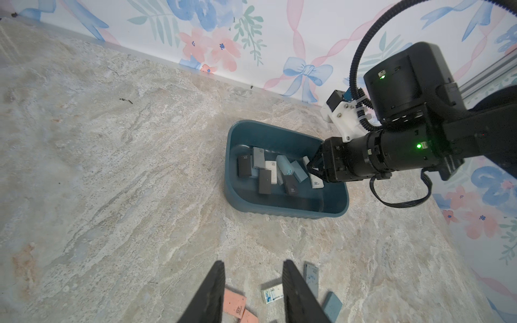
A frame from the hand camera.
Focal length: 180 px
1. how much left or right till im lined up with the white labelled eraser at (273, 292)
Right 28 mm.
2. Starting from the current fingertip position, how should the arm move in the gripper frame to reach the pink eraser at (235, 302)?
Left 27 mm; down 190 mm; forward 82 mm.
3. From the gripper's perspective, how far above or below its aim is the white labelled eraser at (273, 292)?
Down 200 mm.
4. Give me the fingertip distance to the box at (279, 210).
189 mm.
5. How far back from the lens is the white labelled eraser at (273, 292)?
275 mm.
